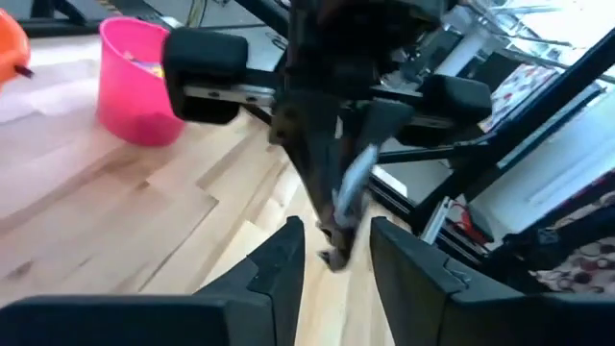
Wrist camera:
If this photo were rotated a quarter turn clockwise, which part would the orange bucket at [15, 54] end up in, bottom or top? Answer: top
To set a cup down as far from the pink bucket at [137, 118] as possible, which side of the image should it go on, left or right? Answer: right
